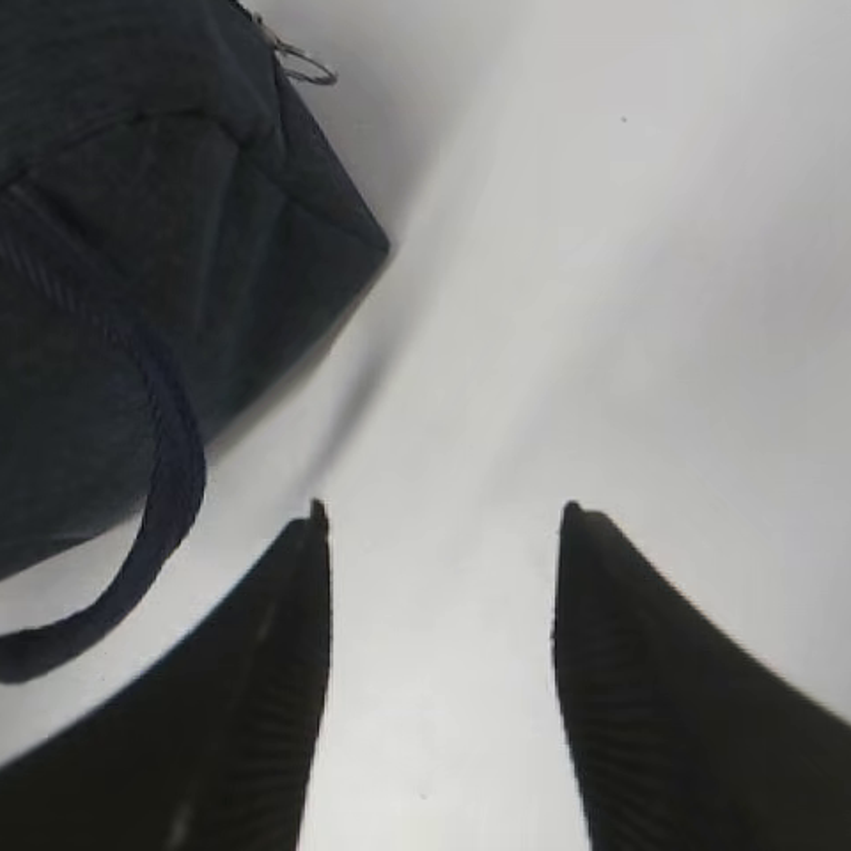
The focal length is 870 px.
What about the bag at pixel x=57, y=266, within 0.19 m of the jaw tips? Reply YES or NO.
YES.
